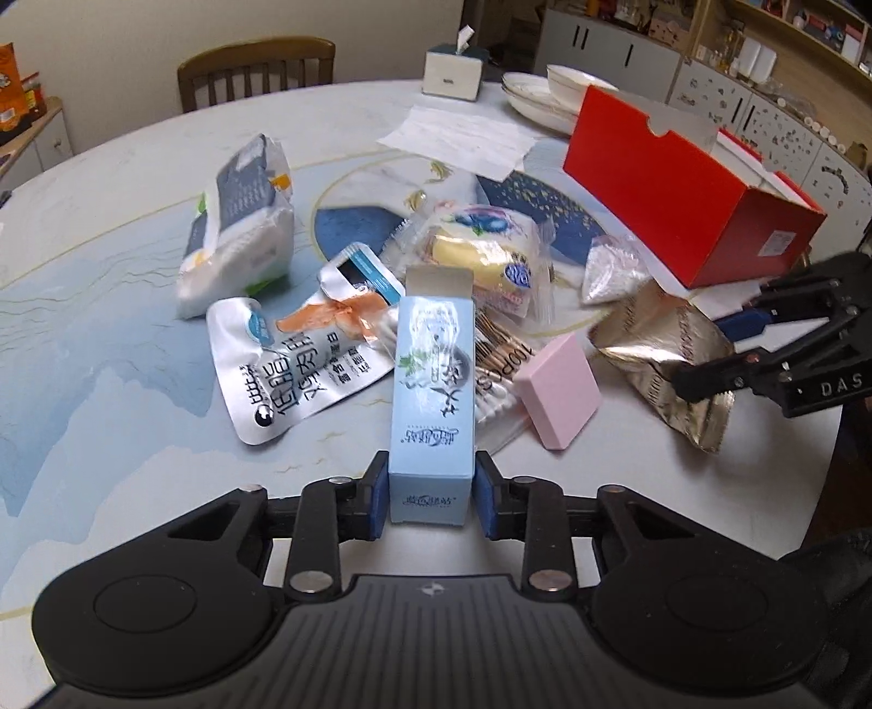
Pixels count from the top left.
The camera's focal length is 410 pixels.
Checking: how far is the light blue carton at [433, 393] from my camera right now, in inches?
about 5.6 in
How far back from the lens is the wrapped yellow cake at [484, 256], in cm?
about 21.5 cm
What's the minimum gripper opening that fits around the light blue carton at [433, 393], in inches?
about 1.1 in
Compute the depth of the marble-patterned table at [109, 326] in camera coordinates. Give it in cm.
about 20.0 cm
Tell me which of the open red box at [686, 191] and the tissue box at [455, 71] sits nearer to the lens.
the open red box
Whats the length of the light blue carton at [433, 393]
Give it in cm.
about 8.7 cm
